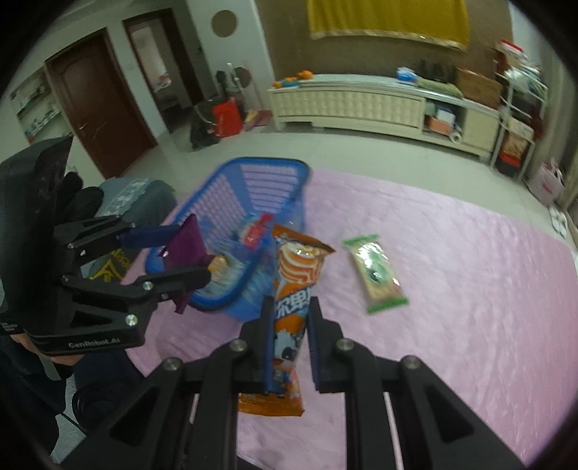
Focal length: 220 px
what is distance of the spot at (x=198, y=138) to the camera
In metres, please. It's about 1.71 meters away.
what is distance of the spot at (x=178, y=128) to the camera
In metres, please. It's about 2.56 meters away.
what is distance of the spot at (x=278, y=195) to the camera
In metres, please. It's about 0.40 meters away.
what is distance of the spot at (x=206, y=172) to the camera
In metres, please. It's about 1.48 meters away.
